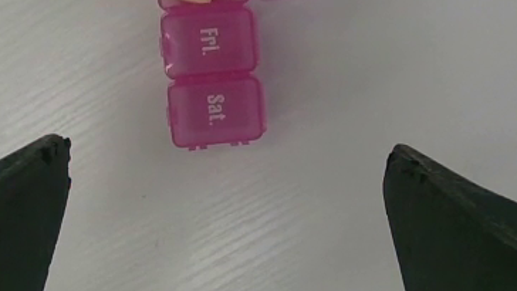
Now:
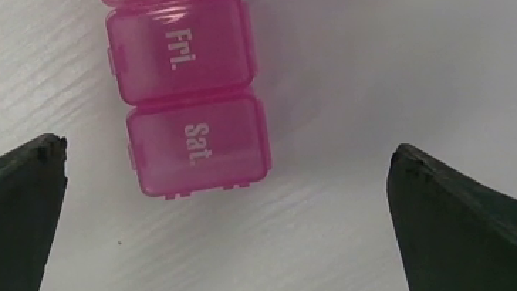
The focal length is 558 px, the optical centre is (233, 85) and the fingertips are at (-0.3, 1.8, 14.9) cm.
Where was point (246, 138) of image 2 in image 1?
[249, 107]
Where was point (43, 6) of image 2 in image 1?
[107, 13]
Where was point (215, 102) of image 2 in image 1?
[230, 81]
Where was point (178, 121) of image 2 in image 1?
[203, 92]
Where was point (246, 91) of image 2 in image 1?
[251, 74]
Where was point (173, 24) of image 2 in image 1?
[206, 24]
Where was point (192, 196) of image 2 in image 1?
[208, 149]
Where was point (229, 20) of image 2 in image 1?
[243, 25]
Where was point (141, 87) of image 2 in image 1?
[179, 66]
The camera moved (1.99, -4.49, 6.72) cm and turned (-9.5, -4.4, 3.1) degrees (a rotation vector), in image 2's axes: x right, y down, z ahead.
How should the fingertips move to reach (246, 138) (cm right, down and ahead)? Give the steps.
Same point in image 1: (249, 107)
Lens distortion: small
Without the rotation = (249, 107) rotated by (9.5, 4.4, -3.1) degrees = (291, 12)
Shift in y = 12 - 138 = -126 px
Pixels from centre = 12 - 85 = -73 px
Depth = (focal length × move down - pixels from centre × move ahead) / shift = (558 × (-4.49) - (-73) × 6.72) / (-126) = (-2505.42 - (-490.56)) / (-126) = -2014.86 / (-126) = 16.0 cm
Right of the camera = (x - centre x) × depth / focal length = (246 - 233) × 16.0 / 558 = 0.4 cm
Down from the camera = (y - centre y) × depth / focal length = (138 - 85) × 16.0 / 558 = 1.5 cm
Offset = (right, down, depth) - fingertips = (0.4, 1.5, 16.0) - (-0.3, 1.8, 14.9) = (0.7, -0.3, 1.1) cm
Between the fingers? maybe
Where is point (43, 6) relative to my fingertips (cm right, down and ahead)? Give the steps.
Same point in image 1: (107, 13)
Lens distortion: small
Without the rotation = (107, 13) rotated by (9.5, 4.4, -3.1) degrees = (142, -76)
Shift in x = 142 - 43 = 99 px
Pixels from centre = 142 - 233 = -91 px
Depth = (focal length × move right - pixels from centre × move ahead) / shift = (558 × 1.99 - (-91) × 6.72) / 99 = (1110.42 - (-611.52)) / 99 = 1721.94 / 99 = 17.4 cm
Right of the camera = (x - centre x) × depth / focal length = (43 - 233) × 17.4 / 558 = -5.9 cm
Down from the camera = (y - centre y) × depth / focal length = (6 - 85) × 17.4 / 558 = -2.5 cm
Offset = (right, down, depth) - fingertips = (-5.9, -2.5, 17.4) - (-0.3, 1.8, 14.9) = (-5.6, -4.3, 2.5) cm
Between the fingers? no
